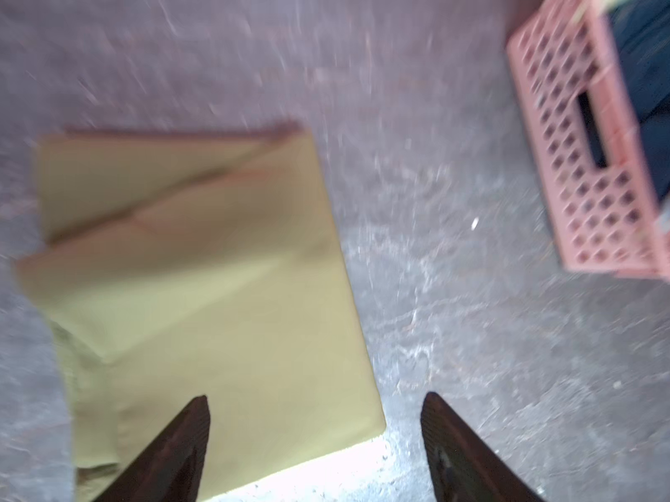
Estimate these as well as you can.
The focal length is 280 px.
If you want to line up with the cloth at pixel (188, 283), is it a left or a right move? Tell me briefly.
In this image, the cloth at pixel (188, 283) sits on the gripper's left.

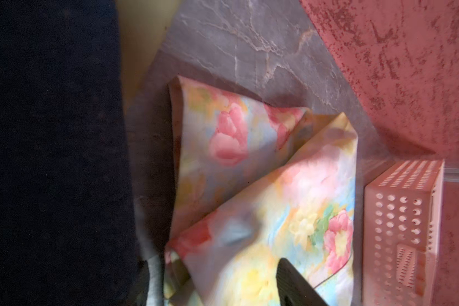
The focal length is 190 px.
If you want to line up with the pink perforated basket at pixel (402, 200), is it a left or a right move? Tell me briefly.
In this image, the pink perforated basket at pixel (402, 200) sits on the gripper's right.

